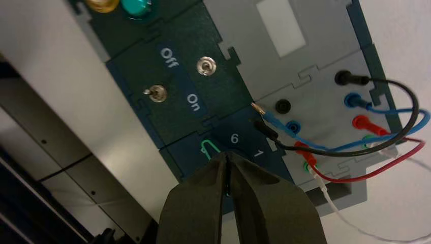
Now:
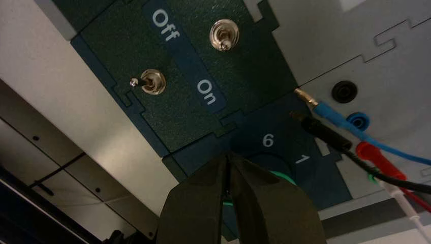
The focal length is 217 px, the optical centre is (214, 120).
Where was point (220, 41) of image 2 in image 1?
[203, 70]
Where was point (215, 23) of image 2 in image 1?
[201, 58]
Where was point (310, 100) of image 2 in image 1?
[260, 111]
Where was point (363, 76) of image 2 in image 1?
[294, 97]
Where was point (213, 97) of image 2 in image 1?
[198, 106]
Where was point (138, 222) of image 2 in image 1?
[127, 227]
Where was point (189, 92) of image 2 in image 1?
[182, 102]
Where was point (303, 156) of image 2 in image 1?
[259, 151]
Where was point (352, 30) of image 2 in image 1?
[285, 68]
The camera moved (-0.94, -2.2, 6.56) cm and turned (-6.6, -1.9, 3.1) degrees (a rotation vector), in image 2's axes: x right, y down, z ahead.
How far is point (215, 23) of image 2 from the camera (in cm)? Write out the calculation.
Match in image 1: (201, 58)
Lens distortion: small
Corrected for the turn = (201, 58) rotated by (6.6, 1.9, -3.1) degrees = (204, 31)
Shift in x = 204 - 215 = -11 px
Pixels from centre = 204 - 214 = -10 px
Depth = (focal length · move right - pixels from centre · move ahead) / shift = (217 · (-0.94) - (-10) · 6.56) / (-11) = (-203.98 - (-65.6)) / (-11) = -138.38 / (-11) = 12.6 cm
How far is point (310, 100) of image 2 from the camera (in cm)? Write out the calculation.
Match in image 1: (260, 111)
Lens distortion: small
Corrected for the turn = (260, 111) rotated by (6.6, 1.9, -3.1) degrees = (267, 83)
Shift in x = 267 - 310 = -43 px
Pixels from centre = 267 - 214 = 53 px
Depth = (focal length · move right - pixels from centre · move ahead) / shift = (217 · (-0.94) - 53 · 6.56) / (-43) = (-203.98 - 347.68) / (-43) = -551.66 / (-43) = 12.8 cm
